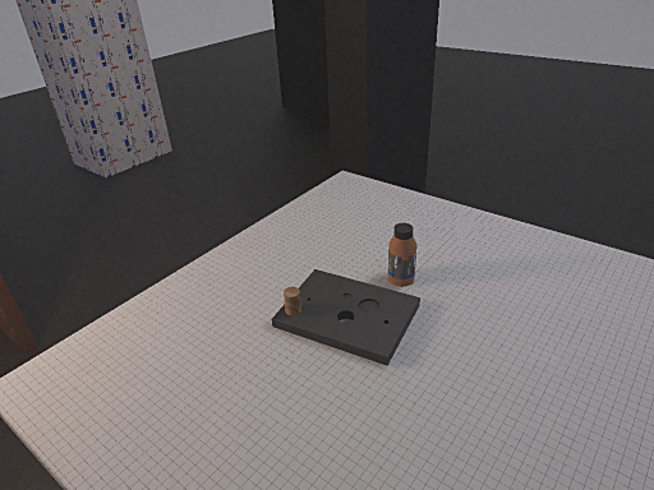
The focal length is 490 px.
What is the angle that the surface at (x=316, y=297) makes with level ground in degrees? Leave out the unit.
1
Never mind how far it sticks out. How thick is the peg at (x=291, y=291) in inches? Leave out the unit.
1
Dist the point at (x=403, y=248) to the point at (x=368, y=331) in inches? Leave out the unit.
6
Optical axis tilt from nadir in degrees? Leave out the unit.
56
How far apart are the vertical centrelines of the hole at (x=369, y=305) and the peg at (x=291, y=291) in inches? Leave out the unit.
5
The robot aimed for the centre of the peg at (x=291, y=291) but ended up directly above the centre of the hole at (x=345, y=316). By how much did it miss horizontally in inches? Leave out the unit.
3
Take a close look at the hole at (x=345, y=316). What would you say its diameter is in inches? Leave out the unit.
1
